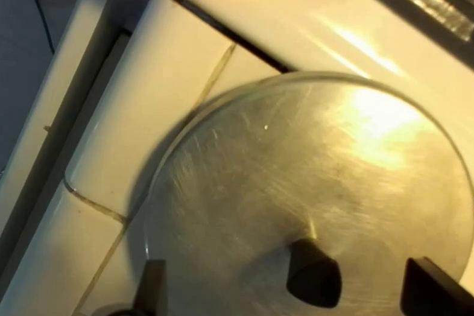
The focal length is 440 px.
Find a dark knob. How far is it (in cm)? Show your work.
Location: (315, 283)
Endpoints: (312, 305), (317, 246)
Size in pixels = sqrt((317 - 312)^2 + (305 - 246)^2) = 59 px
Real size: about 2.5 cm
Distance = focal length * real size / size in pixels = 440 * 2.5 / 59 = 18.6 cm
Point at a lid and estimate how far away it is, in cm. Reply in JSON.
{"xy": [237, 181], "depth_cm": 19.7}
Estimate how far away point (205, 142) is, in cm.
19.2
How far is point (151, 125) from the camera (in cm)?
21.2
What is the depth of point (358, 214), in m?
0.198
